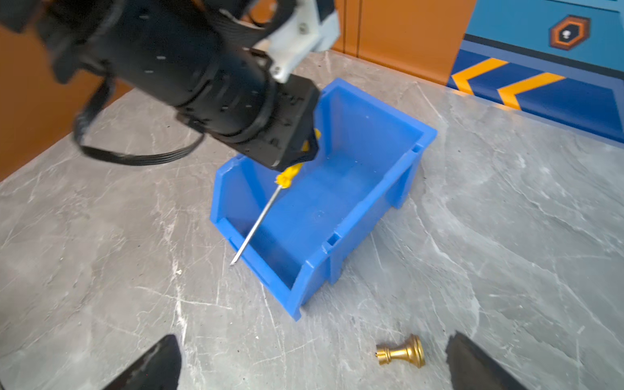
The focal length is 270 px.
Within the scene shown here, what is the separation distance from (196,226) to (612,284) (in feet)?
1.716

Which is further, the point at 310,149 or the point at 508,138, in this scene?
the point at 508,138

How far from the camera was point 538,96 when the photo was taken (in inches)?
17.96

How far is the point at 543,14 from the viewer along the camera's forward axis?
0.385 metres

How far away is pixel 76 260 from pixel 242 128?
37.0 centimetres

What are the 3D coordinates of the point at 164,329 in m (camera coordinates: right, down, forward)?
(-0.177, 0.151, 0.326)

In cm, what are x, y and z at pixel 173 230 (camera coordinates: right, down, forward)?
(-20.3, 4.8, 39.7)

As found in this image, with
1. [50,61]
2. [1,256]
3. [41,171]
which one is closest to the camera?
[50,61]

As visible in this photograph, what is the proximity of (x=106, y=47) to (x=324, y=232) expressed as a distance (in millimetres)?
297

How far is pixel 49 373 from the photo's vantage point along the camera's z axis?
31.1 centimetres

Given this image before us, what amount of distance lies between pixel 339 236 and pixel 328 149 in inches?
8.34

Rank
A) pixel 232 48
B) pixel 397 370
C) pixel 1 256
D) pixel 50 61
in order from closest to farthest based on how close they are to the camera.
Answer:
pixel 50 61 < pixel 232 48 < pixel 397 370 < pixel 1 256

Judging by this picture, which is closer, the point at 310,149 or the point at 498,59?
the point at 310,149

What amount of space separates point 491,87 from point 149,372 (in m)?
0.607

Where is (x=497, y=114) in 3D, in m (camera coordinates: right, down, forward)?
(0.319, -0.129, 0.460)

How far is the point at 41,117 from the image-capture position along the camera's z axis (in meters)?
0.546

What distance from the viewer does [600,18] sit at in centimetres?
35.6

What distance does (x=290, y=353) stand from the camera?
0.987ft

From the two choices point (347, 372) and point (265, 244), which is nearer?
point (347, 372)

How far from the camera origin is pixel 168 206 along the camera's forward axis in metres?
0.420

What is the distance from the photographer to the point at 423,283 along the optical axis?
32.6cm

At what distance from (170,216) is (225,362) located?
215 mm

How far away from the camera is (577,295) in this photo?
0.305 m
